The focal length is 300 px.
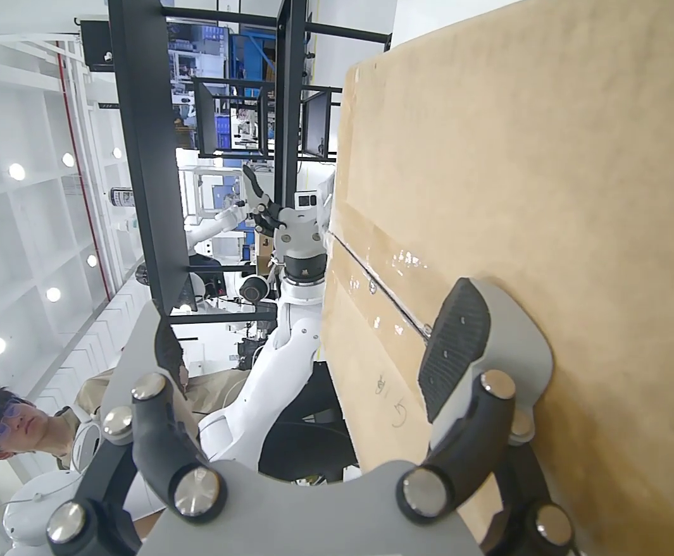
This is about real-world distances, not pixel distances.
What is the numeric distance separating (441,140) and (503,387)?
101mm

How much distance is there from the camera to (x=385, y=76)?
0.546 feet

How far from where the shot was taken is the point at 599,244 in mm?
75

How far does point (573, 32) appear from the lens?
0.240 feet

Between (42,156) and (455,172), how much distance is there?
5.65 meters

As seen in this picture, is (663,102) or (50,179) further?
(50,179)

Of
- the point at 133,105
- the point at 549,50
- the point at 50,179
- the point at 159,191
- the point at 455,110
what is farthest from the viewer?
the point at 50,179

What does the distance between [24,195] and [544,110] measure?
5.34 metres

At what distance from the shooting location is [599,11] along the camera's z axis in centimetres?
6.6

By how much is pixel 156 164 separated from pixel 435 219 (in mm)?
757

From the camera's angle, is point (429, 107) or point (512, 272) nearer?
point (512, 272)

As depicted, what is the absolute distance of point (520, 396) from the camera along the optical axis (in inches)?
3.10

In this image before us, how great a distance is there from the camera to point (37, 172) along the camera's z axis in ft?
12.14

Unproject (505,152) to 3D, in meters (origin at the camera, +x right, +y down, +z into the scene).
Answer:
(0.057, -0.042, 0.099)

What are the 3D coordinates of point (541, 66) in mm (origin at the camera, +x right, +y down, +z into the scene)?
(61, -62, 83)

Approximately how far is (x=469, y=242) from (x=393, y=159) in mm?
72

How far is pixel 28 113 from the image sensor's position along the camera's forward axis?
135.44 inches

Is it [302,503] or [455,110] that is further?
[455,110]

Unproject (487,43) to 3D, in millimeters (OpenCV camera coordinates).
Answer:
(53, -82, 99)

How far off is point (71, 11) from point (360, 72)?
3.71 m

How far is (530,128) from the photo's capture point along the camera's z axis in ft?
0.29

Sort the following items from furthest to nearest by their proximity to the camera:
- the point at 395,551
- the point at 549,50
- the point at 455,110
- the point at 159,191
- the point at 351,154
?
the point at 159,191 → the point at 351,154 → the point at 455,110 → the point at 549,50 → the point at 395,551

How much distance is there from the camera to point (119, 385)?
82 mm
